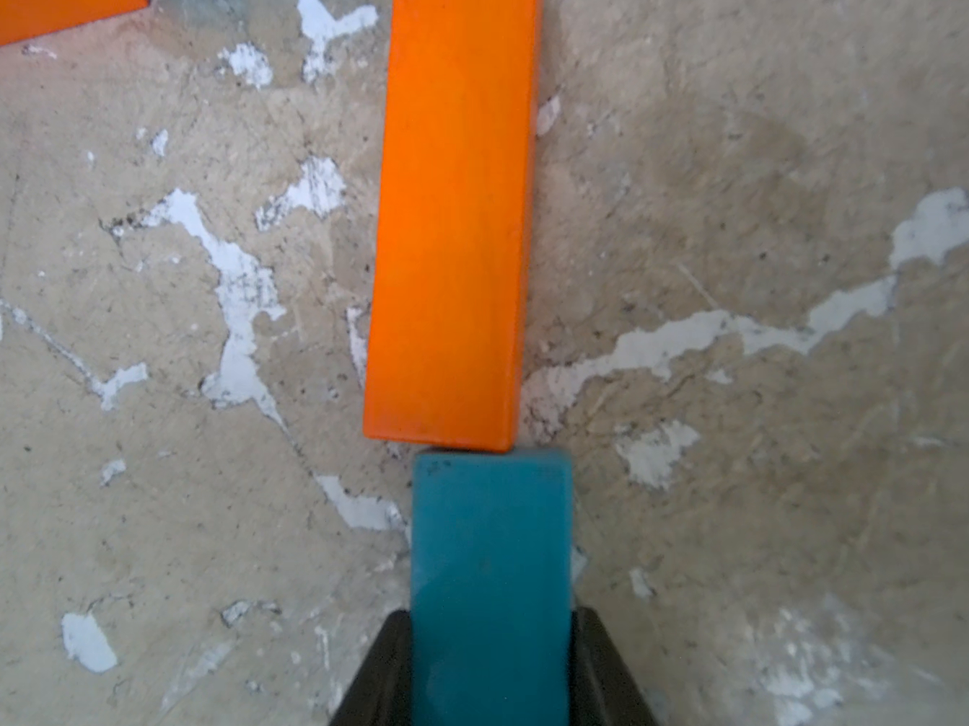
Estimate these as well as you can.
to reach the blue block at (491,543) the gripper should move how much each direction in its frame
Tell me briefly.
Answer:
0.0cm right, 2.1cm up and 0.3cm forward, gripper frame.
